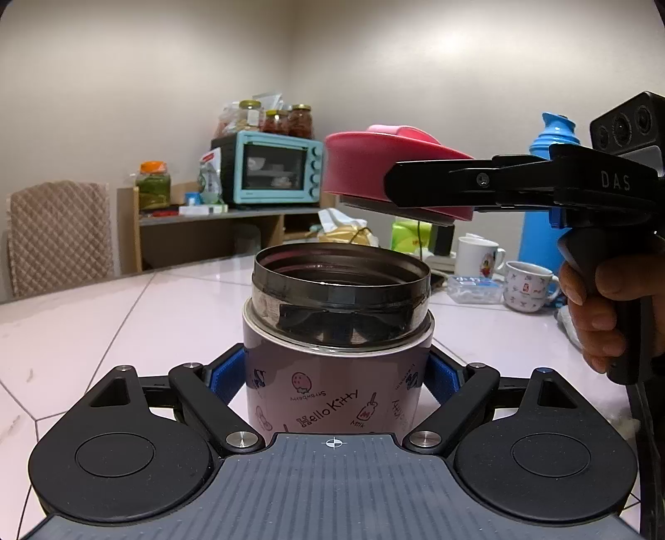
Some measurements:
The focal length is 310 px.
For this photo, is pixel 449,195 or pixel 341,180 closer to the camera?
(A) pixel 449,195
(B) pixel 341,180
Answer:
(A) pixel 449,195
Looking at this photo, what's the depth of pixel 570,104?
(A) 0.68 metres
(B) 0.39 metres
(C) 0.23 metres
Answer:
(A) 0.68 metres
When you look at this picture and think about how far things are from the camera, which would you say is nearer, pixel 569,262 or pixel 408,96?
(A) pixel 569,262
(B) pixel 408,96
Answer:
(A) pixel 569,262
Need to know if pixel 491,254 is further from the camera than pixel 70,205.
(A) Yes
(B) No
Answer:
(B) No
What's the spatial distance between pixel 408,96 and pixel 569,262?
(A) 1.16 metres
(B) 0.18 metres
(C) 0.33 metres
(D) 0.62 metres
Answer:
(A) 1.16 metres
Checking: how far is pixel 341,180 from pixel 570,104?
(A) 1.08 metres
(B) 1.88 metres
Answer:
(A) 1.08 metres
